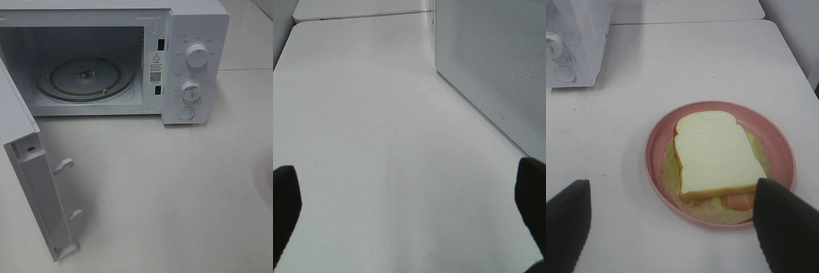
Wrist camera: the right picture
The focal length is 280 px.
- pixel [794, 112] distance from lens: 50 centimetres
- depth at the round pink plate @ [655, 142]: 43 centimetres
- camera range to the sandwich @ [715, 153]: 38 centimetres
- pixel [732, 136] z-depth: 40 centimetres
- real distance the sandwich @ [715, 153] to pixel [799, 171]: 14 centimetres
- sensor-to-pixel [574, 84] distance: 51 centimetres
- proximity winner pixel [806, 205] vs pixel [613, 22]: pixel [806, 205]
